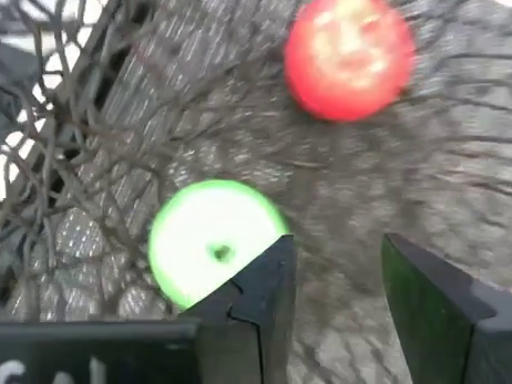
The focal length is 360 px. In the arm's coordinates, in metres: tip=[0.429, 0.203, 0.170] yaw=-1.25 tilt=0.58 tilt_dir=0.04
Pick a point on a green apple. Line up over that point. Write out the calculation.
Green apple: pixel (217, 225)
Going straight down, the gripper lands at: (281, 258)
Gap right in the picture ≈ -0.041 m
Gap up in the picture ≈ 0.016 m
Picture right, in the arm's axes = (cos(yaw), sin(yaw)) = (cos(-1.25), sin(-1.25)) = (0.315, -0.949)
Picture up, in the arm's axes = (-sin(yaw), cos(yaw)) = (0.949, 0.315)
Move = gap right × picture right + gap up × picture up = -0.041 × (0.315, -0.949) + 0.016 × (0.949, 0.315) = (0.002, 0.044) m
New position = tip + move = (0.429, 0.203) + (0.002, 0.044) = (0.431, 0.247) m
Length of the move = √(0.002² + 0.044²) = 0.044 m
Lined up before moving (within 0.02 m)? 0.044 ≥ 0.02, so no
